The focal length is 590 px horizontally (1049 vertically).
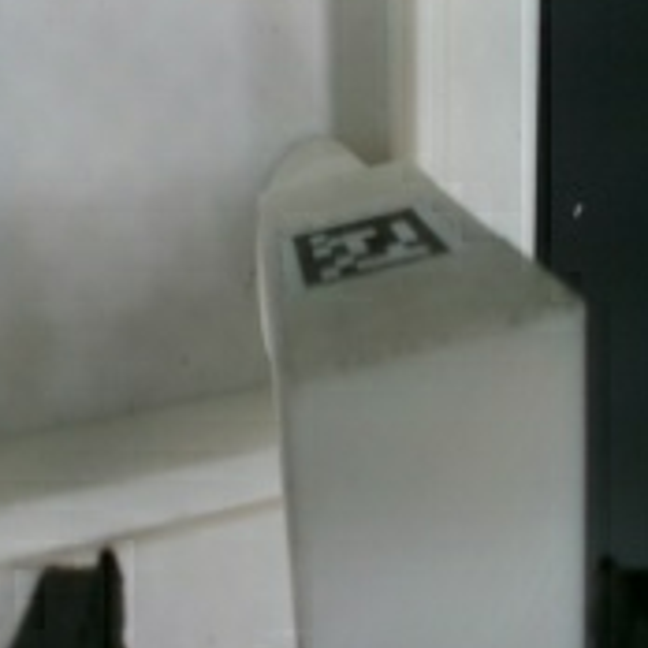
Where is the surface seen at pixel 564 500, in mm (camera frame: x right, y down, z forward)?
(27, 11, 67)

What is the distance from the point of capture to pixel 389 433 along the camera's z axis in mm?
63

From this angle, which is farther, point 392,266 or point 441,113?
point 441,113

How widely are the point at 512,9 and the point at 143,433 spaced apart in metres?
0.100

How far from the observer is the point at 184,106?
14.1 centimetres

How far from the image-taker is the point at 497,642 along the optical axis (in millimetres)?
68

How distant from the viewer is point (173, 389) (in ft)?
0.492

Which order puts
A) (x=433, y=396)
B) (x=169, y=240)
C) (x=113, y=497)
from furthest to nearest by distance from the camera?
1. (x=169, y=240)
2. (x=113, y=497)
3. (x=433, y=396)

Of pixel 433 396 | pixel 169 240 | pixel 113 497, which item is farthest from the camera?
pixel 169 240

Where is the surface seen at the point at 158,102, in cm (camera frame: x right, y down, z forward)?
(-4.0, -3.0, 14.0)

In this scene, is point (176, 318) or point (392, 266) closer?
point (392, 266)

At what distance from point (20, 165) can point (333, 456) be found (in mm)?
107

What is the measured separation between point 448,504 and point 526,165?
78mm

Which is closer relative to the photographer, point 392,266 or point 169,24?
point 392,266

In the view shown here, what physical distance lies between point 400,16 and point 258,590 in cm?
7.9

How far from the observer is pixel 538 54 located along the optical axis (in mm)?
157

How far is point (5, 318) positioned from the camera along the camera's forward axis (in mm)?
141

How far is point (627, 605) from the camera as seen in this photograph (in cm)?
7.8

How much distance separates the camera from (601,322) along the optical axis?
17.1 centimetres

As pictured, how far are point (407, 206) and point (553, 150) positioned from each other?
7.7cm

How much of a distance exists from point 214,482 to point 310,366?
0.071 metres

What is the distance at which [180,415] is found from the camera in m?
0.146

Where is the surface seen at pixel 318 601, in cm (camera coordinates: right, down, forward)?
(-0.1, 1.7, 6.5)
